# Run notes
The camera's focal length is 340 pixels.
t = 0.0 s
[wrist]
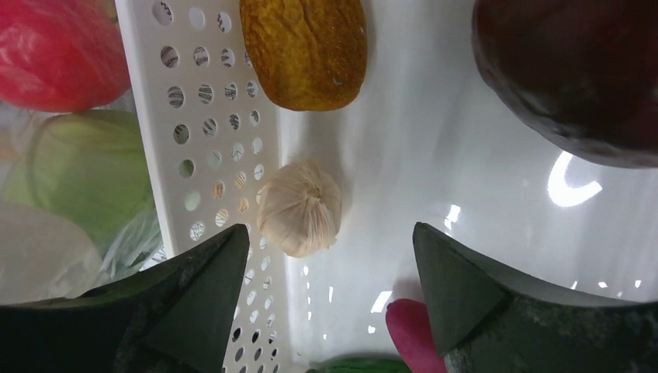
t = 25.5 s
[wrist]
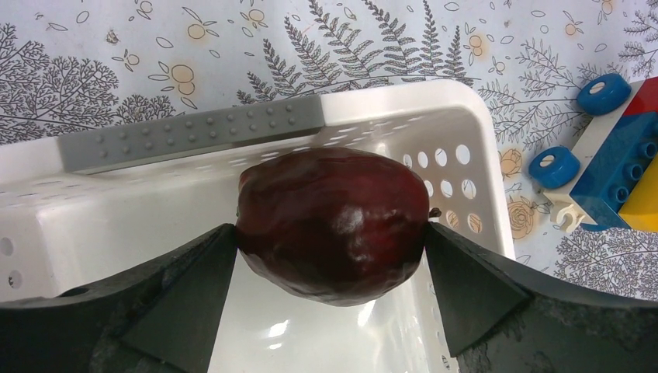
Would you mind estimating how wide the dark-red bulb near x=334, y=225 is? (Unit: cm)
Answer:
About 7.7 cm.
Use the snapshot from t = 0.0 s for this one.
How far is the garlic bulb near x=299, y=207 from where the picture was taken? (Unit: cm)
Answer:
About 16.5 cm.
